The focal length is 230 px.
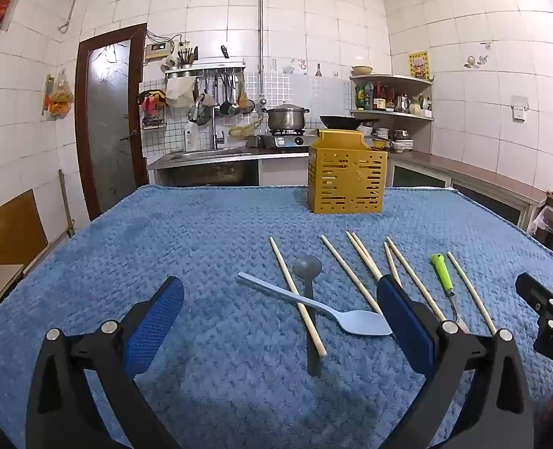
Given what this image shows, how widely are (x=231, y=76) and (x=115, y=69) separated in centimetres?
98.4

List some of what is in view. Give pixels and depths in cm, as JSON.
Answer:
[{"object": "yellow holder", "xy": [347, 178], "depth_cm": 43.6}, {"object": "light blue spoon", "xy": [358, 321], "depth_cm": 20.3}]

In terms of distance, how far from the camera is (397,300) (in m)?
0.08

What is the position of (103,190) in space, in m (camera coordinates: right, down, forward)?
(-1.466, -0.263, 1.574)

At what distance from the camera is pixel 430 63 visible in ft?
4.31

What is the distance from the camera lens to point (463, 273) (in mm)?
246

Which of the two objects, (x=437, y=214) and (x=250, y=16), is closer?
(x=437, y=214)

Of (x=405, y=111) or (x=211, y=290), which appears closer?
(x=211, y=290)

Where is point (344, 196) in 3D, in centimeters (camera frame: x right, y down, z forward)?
(13.5, -5.5, 45.2)

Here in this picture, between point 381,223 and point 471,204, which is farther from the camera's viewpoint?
point 471,204

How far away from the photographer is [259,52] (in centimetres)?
146.1

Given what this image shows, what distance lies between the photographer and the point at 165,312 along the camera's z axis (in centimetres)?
8.8

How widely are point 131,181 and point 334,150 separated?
5.810ft

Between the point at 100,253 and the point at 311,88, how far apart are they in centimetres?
190.9

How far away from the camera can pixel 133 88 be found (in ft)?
4.30

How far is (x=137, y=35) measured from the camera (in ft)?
3.68

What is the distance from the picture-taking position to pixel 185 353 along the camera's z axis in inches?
6.79

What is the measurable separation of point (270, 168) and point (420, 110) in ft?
4.51
